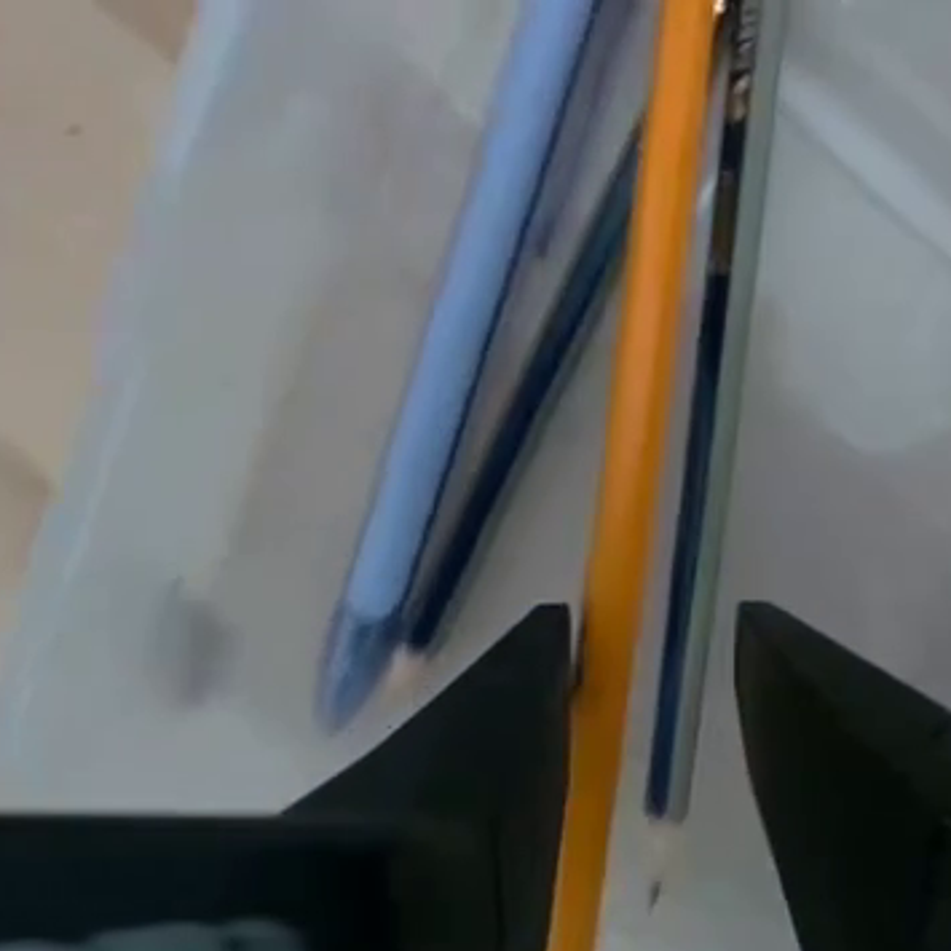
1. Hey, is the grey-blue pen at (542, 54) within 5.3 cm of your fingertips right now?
No
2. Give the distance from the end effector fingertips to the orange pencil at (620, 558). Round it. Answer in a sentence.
From the fingertips, the distance to the orange pencil at (620, 558) comes to 1 cm.
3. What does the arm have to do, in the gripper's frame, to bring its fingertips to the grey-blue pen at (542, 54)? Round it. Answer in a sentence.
The TCP reaches the grey-blue pen at (542, 54) after a tool-frame translation of 1 cm to the left, 7 cm up and 4 cm forward.
